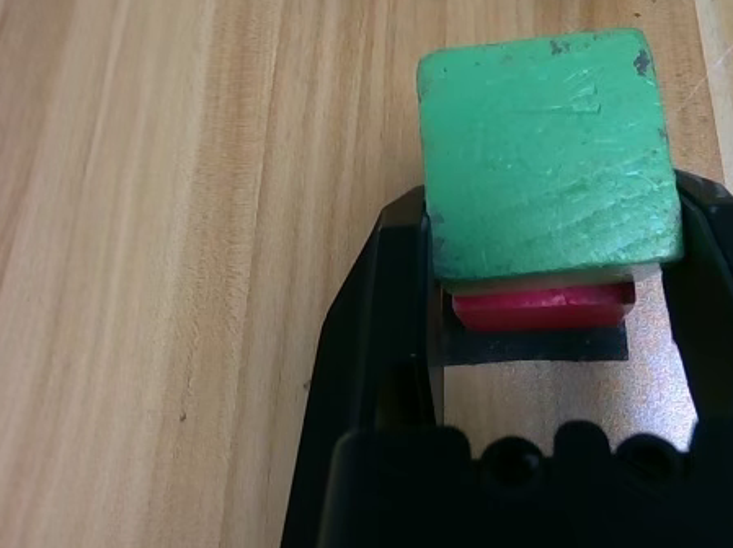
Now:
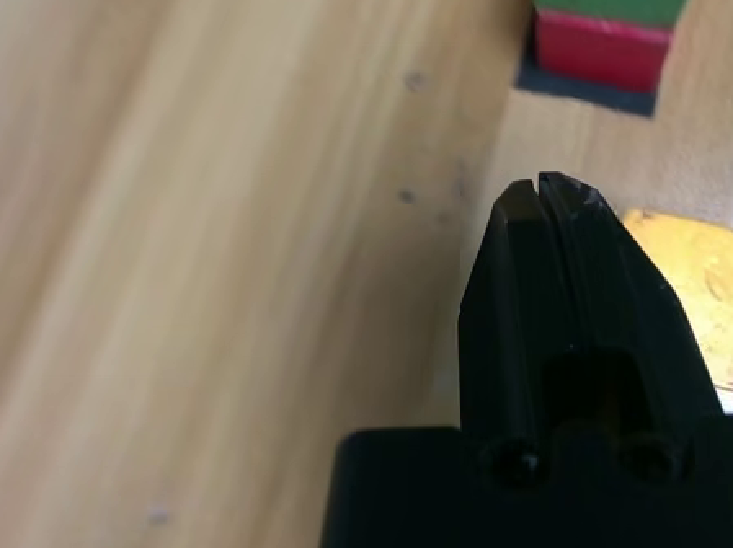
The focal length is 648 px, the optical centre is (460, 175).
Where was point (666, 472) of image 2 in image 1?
on the gripper
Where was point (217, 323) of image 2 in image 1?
out of view
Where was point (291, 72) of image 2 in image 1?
[154, 415]
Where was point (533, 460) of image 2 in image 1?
on the gripper
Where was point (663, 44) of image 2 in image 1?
[621, 301]
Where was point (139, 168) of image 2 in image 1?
out of view
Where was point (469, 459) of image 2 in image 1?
on the gripper
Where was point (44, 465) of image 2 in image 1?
out of view
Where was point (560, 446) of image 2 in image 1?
on the gripper
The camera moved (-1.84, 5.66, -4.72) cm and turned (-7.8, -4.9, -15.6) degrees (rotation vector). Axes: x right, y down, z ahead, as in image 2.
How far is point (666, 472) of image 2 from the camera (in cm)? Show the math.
Same point in image 1: it moves with the camera, so can't triangulate
Estimated depth ≈ 6.2 cm
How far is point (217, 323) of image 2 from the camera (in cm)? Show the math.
Same point in image 1: out of view, so can't triangulate
Estimated depth ≈ 21.5 cm
